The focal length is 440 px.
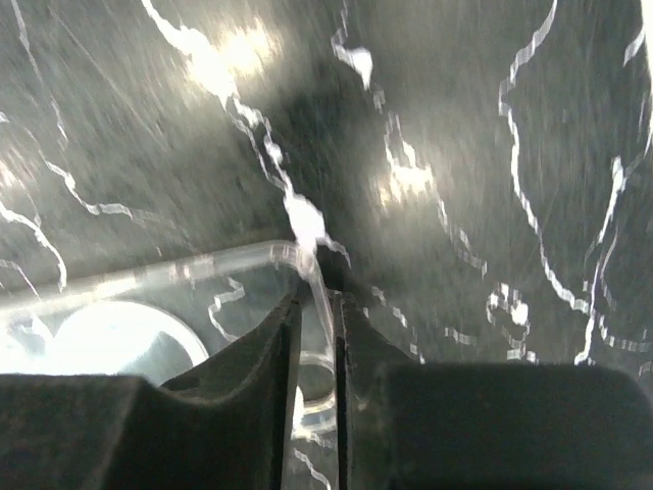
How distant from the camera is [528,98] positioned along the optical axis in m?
0.13

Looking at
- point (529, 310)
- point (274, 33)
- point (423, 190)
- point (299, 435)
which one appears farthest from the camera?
point (299, 435)

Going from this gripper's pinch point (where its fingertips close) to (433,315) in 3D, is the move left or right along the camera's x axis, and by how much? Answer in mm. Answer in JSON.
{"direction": "right", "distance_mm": 43}

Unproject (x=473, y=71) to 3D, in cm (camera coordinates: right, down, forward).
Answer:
(4.2, -4.9, 12.3)

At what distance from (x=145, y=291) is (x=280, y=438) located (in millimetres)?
81

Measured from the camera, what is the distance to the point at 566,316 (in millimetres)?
162

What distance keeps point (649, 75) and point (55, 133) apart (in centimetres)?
17.2

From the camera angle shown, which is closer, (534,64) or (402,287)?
(534,64)

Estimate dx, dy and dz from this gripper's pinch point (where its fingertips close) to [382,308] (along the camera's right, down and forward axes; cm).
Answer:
(2.4, 0.4, 0.9)

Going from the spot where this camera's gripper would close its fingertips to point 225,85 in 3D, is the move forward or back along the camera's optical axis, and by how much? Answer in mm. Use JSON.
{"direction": "back", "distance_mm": 25}

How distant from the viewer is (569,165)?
0.446 feet

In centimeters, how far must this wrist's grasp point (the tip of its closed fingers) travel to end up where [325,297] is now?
0.7

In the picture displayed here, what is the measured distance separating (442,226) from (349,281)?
0.04 metres

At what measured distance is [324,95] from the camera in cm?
12.6

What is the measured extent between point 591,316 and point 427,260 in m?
0.07

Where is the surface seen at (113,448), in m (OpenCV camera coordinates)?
(-0.016, 0.015, 0.032)

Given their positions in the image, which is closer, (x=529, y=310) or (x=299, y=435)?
(x=529, y=310)

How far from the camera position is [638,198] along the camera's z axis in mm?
142

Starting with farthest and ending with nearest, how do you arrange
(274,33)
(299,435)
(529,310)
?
(299,435) > (529,310) > (274,33)

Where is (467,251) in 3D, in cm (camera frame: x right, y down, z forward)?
(4.8, 0.2, 14.9)

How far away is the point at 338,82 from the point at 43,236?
105 mm

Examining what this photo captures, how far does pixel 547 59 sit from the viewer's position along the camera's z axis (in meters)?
0.12

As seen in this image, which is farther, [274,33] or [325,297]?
[325,297]

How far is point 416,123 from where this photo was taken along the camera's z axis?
129mm

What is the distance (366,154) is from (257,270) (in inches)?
2.08

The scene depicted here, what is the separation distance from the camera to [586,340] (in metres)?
0.17

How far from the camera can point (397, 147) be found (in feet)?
0.43
